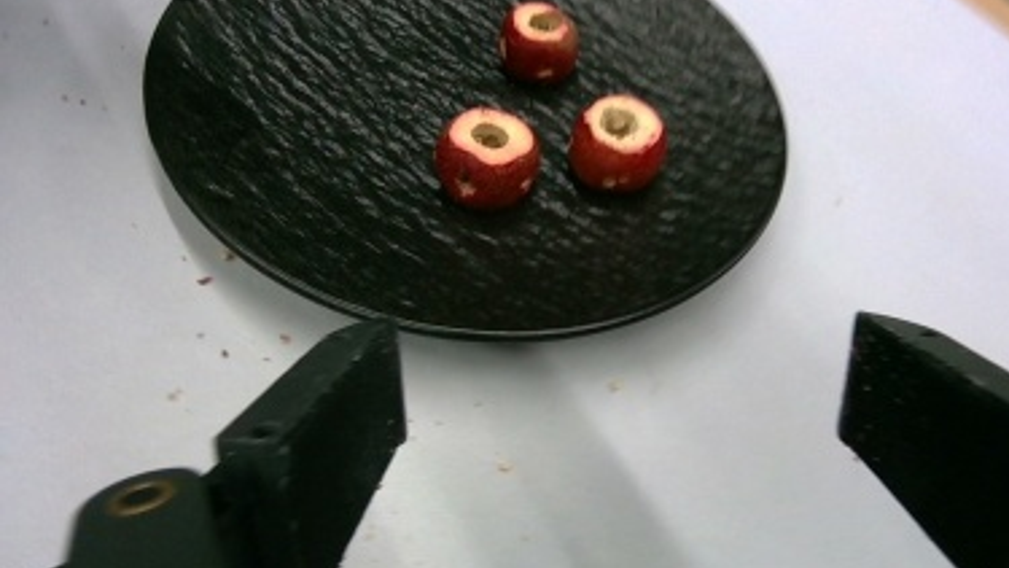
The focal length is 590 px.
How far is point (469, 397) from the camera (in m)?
0.159
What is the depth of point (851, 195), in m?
0.230
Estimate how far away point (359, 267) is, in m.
0.152
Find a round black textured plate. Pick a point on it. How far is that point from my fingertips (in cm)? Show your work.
Where the fingertips would meet: at (615, 348), depth ≈ 11.2 cm
Round black textured plate: at (316, 76), depth ≈ 19.3 cm
Forward = object depth − fingertip depth = 19.3 − 11.2 = 8.1 cm
Right of the fingertips ≈ -9.3 cm
Down from the fingertips ≈ -8.4 cm
Straight-line distance = √(forward² + right² + down²) = √(8.1² + (-9.3)² + (-8.4)²) = 14.9 cm
